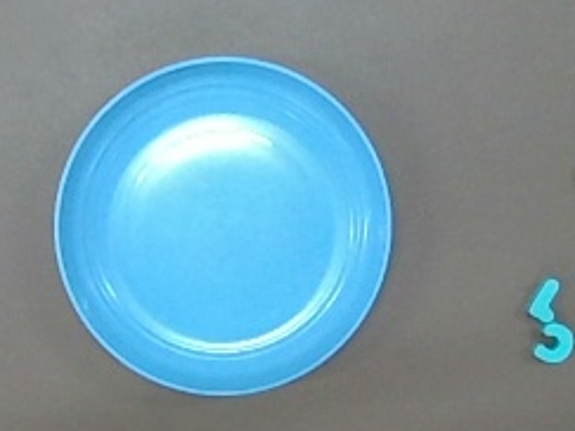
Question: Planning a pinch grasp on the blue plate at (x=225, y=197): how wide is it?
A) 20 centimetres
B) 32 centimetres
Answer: A

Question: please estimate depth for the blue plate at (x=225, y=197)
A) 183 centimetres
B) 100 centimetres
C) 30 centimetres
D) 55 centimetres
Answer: D

